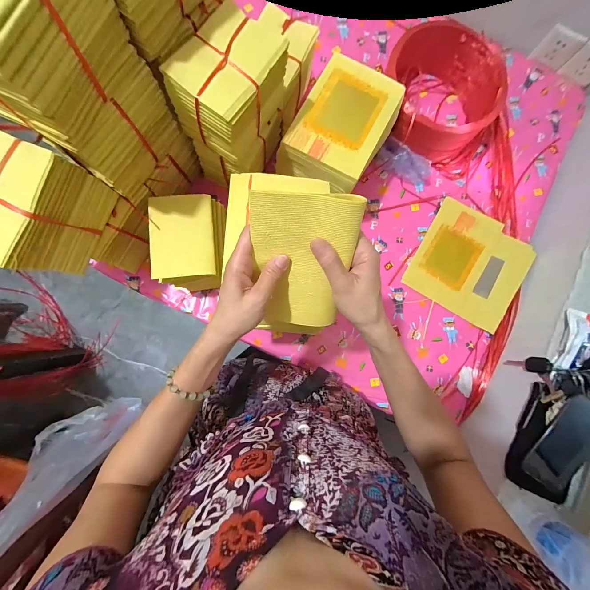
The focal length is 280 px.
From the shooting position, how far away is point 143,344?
1341 millimetres

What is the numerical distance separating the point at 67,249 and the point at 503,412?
34.23 inches

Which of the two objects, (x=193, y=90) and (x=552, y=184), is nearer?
(x=193, y=90)

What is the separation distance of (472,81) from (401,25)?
246mm

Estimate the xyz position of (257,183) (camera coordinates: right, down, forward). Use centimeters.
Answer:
(-6.0, -18.1, 45.8)

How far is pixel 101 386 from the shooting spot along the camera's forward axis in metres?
1.334

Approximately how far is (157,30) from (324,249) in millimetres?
394

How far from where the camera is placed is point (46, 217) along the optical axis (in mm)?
391

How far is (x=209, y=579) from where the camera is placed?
16.7cm

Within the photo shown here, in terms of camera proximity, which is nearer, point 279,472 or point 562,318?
point 279,472

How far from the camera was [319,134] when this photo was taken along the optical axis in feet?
1.762

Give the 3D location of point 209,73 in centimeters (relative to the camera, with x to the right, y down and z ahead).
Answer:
(-12.3, -32.2, 40.9)

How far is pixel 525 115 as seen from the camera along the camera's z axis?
0.760 metres

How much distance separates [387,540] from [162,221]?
0.552 m

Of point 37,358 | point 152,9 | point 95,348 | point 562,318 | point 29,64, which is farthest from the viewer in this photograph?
point 95,348

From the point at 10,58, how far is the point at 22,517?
85.5 centimetres

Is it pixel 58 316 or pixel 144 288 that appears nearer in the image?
pixel 144 288

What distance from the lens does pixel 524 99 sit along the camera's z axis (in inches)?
30.17

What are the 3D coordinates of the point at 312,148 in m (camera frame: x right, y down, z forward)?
(0.034, -0.276, 0.533)

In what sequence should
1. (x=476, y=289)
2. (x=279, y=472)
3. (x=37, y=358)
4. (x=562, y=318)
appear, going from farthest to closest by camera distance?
1. (x=37, y=358)
2. (x=476, y=289)
3. (x=562, y=318)
4. (x=279, y=472)

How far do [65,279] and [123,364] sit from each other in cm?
49.2

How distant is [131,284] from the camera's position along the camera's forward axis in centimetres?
64.4

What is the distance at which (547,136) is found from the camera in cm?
74.9
